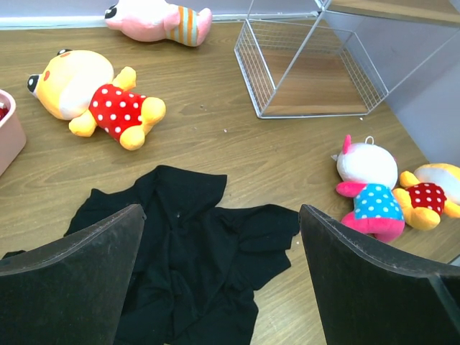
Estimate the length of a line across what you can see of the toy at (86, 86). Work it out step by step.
True size ≈ 17.7 cm
Edge pixels: (54, 57), (144, 138)
Apparent size = √((144 - 54)² + (138 - 57)²) = 121 px
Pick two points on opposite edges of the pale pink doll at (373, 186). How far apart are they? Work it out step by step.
True size ≈ 10.5 cm
Edge pixels: (339, 192), (394, 184)
Apparent size = √((394 - 339)² + (192 - 184)²) = 56 px
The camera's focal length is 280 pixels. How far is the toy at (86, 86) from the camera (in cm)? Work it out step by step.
Distance = focal length · true size / apparent size = 280 · 17.7 / 121 = 41.0 cm
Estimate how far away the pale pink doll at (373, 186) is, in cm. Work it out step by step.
Distance = focal length · true size / apparent size = 280 · 10.5 / 56 = 52.5 cm
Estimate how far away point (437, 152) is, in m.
0.70
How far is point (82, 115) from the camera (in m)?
0.42
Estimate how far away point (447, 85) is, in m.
0.65
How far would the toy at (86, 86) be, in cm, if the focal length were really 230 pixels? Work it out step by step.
Distance = focal length · true size / apparent size = 230 · 17.7 / 121 = 33.6 cm
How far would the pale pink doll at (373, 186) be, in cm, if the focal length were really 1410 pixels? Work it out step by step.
Distance = focal length · true size / apparent size = 1410 · 10.5 / 56 = 264.4 cm
